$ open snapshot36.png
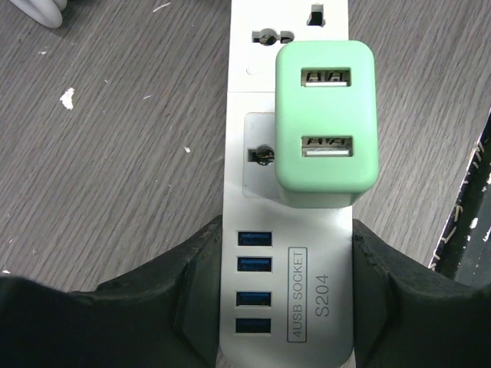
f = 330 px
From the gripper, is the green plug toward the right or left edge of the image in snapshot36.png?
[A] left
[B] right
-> [B] right
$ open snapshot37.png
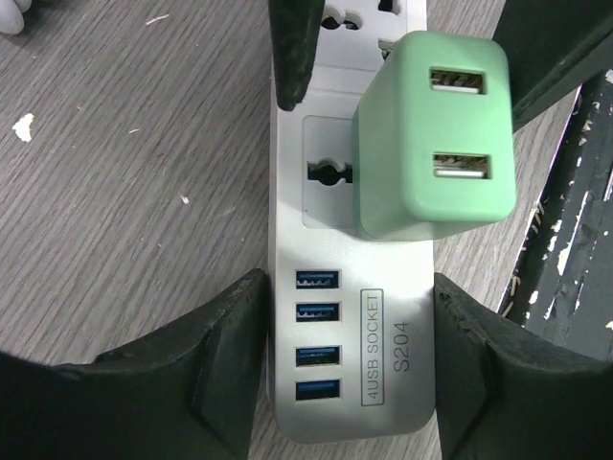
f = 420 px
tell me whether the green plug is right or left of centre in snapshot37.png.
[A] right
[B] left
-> [A] right
